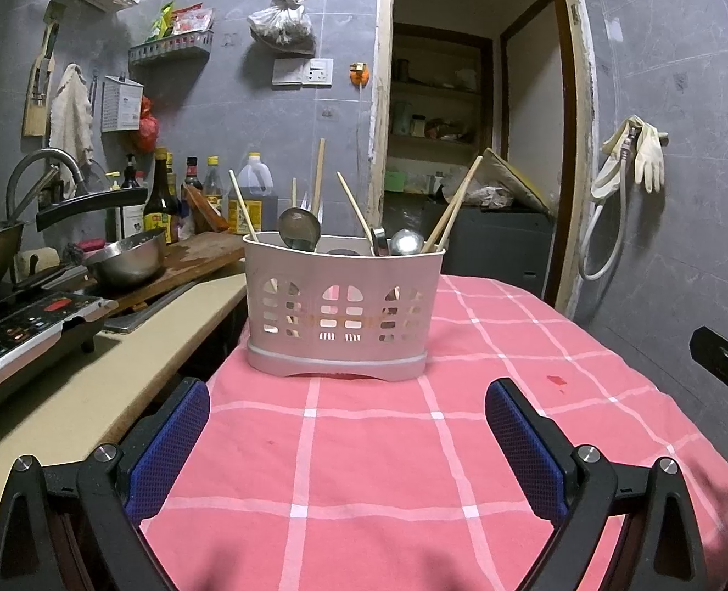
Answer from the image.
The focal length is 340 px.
Depth comparison between point column 608, row 292 and point column 387, row 549: which is farther? Answer: Point column 608, row 292 lies farther out.
Am I right that point column 427, row 365 is closer to the camera than point column 147, row 160, or not? Answer: yes
Given point column 204, row 498 and point column 340, row 152, return the one closer to the camera. Answer: It's point column 204, row 498.
What depth would a depth sensor at the camera report for point column 302, row 169? A rough figure will do. Answer: 897 mm or so.
Report the point-to-point distance between point column 147, row 160 and point column 302, row 169. A rough figure will do. Answer: I'd say 512 mm.
